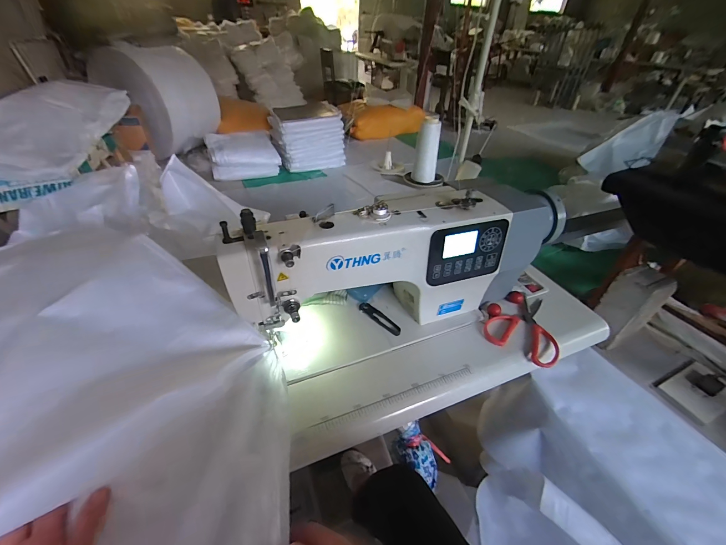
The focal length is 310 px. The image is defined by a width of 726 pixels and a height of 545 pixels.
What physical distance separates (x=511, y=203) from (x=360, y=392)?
44.1cm

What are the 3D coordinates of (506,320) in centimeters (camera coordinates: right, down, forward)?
(29.0, 9.6, 62.9)

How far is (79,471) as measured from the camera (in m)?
0.37

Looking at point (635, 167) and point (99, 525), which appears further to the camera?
point (635, 167)

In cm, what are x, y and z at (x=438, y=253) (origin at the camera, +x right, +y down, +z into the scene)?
(12.3, -3.0, 50.6)

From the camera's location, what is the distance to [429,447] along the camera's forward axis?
67.1 cm

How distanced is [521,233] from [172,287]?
2.127 ft

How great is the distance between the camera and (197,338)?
19.65 inches

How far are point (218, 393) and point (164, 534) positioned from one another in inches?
6.07

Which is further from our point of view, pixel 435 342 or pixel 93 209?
pixel 93 209

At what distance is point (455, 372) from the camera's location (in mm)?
539

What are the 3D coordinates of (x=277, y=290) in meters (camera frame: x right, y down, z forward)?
(-0.122, 0.025, 0.445)

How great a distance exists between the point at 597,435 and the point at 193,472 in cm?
79.7

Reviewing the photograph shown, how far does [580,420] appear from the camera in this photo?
0.71 metres

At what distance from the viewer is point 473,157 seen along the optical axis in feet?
2.72

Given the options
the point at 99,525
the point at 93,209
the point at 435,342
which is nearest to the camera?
the point at 99,525

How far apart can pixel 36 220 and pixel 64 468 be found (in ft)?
4.72

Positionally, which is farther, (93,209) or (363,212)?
(93,209)

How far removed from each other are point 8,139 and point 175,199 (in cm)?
134.5

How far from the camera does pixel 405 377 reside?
51.5cm

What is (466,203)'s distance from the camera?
0.51m

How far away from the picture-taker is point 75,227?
1222mm

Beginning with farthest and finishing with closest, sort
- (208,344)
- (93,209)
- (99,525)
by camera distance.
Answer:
(93,209)
(208,344)
(99,525)
